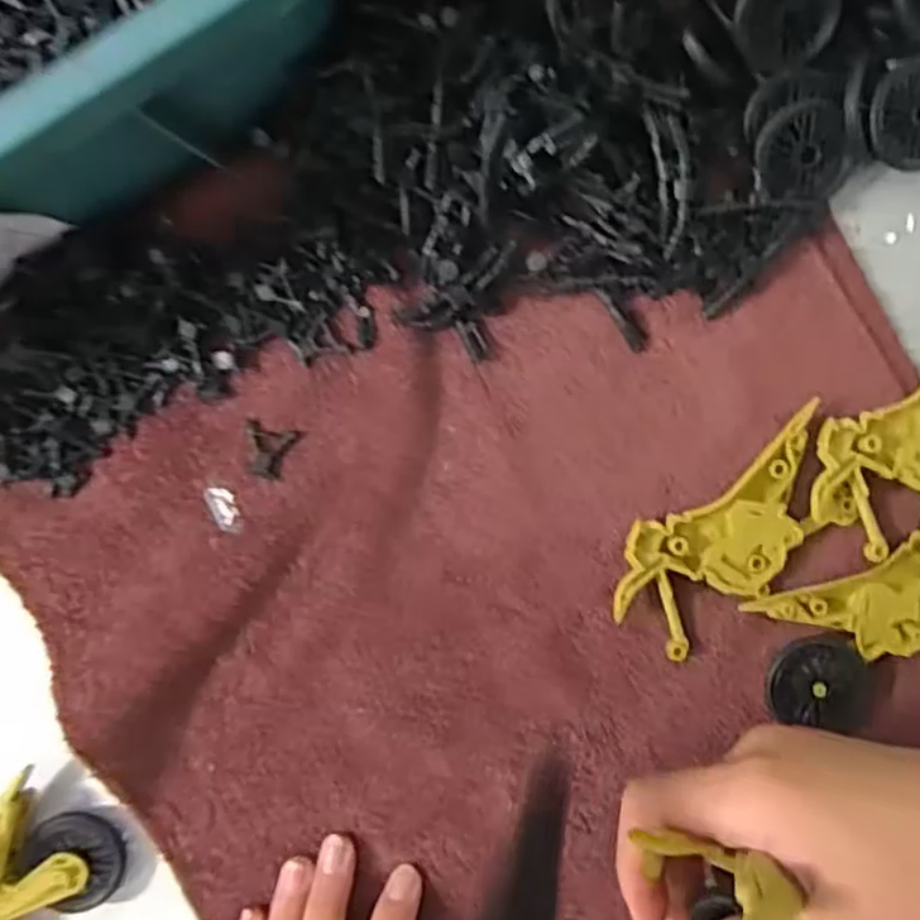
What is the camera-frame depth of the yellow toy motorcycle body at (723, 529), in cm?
31.4
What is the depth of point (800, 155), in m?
0.30
